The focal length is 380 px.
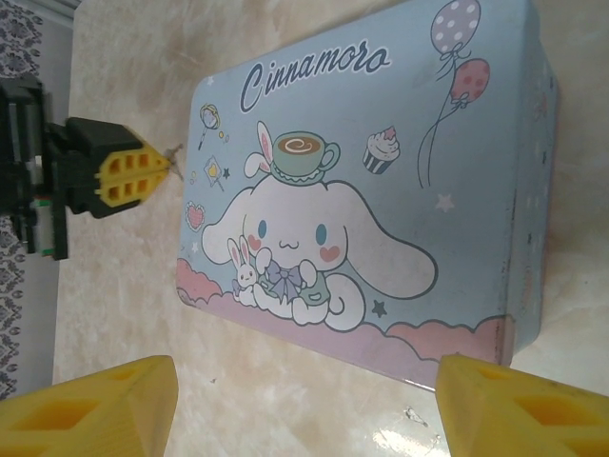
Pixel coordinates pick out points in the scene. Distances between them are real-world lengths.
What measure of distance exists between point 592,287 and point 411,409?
0.340 feet

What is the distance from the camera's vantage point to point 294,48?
0.163 meters

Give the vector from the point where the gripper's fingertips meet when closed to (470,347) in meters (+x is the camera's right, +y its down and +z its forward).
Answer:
(0.048, -0.002, 0.015)

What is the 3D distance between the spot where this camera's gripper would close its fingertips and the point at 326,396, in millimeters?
154

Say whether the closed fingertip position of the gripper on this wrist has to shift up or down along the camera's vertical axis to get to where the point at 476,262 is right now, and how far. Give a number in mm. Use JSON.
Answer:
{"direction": "up", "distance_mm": 27}

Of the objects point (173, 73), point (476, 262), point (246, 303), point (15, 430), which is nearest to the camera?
point (15, 430)

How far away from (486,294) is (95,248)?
20.51 inches

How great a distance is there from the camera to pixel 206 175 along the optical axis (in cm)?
20.2

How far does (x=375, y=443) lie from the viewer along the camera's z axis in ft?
0.680

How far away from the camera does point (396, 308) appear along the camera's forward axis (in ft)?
0.408

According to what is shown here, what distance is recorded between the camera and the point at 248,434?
277 mm

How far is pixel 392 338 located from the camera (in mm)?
125

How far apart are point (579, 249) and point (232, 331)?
0.235 meters

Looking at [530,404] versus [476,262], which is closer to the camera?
[530,404]

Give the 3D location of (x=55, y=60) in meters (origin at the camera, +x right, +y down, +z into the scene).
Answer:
(-0.445, -0.308, 0.662)

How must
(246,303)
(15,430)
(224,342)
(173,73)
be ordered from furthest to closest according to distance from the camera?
(173,73) → (224,342) → (246,303) → (15,430)

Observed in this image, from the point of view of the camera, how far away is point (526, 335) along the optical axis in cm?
14.0

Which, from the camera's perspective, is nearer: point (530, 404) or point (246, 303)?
point (530, 404)

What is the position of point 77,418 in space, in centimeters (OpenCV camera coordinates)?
(-4.4, 3.6, 7.2)

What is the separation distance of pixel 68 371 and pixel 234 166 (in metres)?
0.533

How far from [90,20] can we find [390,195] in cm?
66.4

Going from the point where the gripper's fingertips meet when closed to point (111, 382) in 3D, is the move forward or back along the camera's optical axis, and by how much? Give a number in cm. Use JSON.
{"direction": "back", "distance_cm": 1.7}

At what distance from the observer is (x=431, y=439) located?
0.187 meters

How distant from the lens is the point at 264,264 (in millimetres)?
168

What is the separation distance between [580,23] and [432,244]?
0.126 m

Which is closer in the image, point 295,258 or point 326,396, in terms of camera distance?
point 295,258

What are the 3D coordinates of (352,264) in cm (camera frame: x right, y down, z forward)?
(1.7, 1.2, 13.7)
